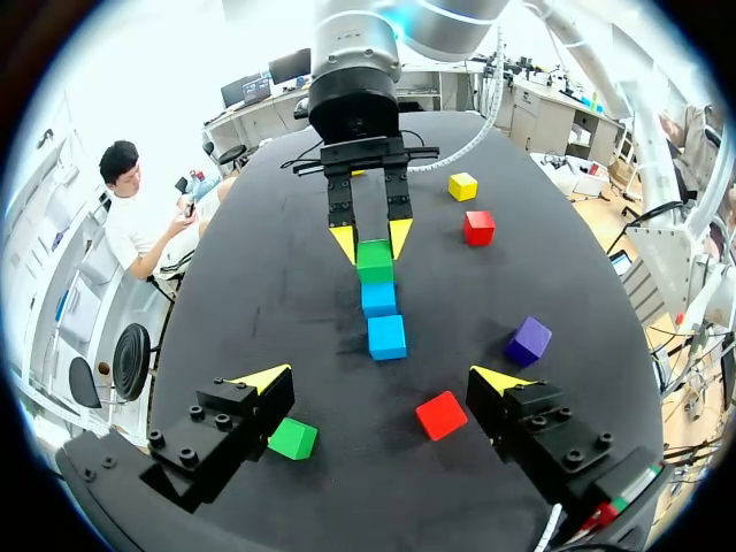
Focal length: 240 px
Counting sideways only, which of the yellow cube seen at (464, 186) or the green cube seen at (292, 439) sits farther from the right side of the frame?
the green cube

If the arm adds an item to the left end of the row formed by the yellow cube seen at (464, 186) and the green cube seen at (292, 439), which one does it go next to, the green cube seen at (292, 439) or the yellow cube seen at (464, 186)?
the green cube

